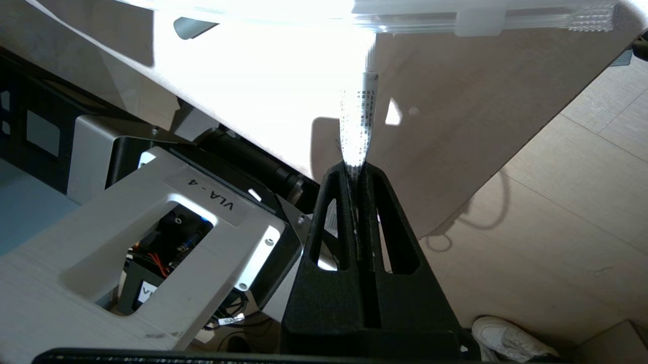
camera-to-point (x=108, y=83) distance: 45.0 inches
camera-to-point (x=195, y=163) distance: 16.1 inches
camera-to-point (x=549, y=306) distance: 42.7 inches
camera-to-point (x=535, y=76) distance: 5.1 inches
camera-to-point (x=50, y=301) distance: 9.0 inches
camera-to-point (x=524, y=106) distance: 5.4 inches
